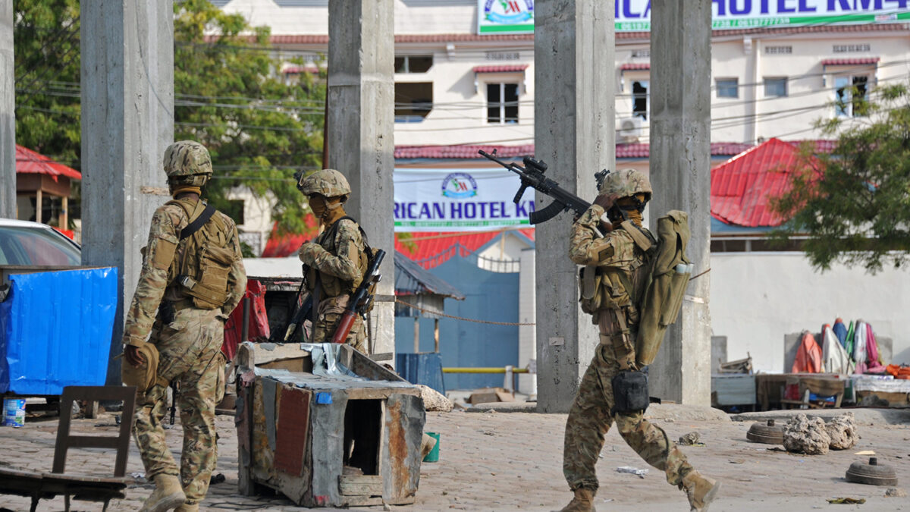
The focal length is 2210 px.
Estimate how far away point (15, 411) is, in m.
19.42
